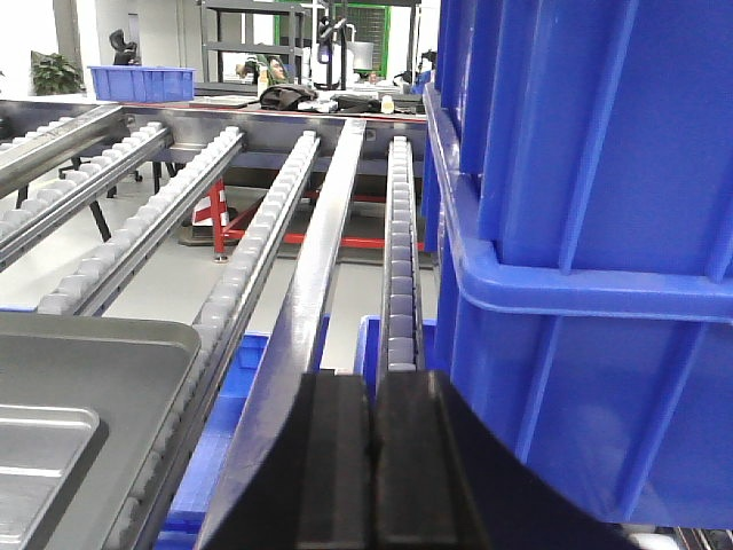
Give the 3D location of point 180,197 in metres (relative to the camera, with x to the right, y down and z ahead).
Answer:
(-0.263, -0.084, 0.810)

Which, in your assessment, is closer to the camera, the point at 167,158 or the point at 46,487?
the point at 46,487

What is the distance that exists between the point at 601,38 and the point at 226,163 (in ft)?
2.809

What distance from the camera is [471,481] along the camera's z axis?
0.077 metres

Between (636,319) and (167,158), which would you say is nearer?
(636,319)

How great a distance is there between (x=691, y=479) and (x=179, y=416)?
31.8cm

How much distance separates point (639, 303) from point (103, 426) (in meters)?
0.319

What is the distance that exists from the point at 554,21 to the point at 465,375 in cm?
17.2

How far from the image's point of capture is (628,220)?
25.1cm

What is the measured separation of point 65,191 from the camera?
78.0 cm

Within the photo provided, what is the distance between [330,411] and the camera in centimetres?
9.7

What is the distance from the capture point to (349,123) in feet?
3.607

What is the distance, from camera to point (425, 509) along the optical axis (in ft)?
0.242

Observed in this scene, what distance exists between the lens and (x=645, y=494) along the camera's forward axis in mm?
319

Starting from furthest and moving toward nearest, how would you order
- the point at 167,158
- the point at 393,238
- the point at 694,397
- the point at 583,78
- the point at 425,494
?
the point at 167,158
the point at 393,238
the point at 694,397
the point at 583,78
the point at 425,494

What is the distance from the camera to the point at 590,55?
0.747ft

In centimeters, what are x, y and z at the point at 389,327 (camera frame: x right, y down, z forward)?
(2.2, 6.3, 50.5)

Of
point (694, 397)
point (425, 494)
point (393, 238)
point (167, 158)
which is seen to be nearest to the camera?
point (425, 494)

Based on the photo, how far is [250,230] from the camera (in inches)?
27.84

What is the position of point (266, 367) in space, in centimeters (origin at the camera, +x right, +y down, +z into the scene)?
(-7.3, 8.2, 41.7)

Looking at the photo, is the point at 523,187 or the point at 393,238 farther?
the point at 393,238

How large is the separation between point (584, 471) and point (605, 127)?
0.192 meters

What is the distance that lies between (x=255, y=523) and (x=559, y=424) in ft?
0.867
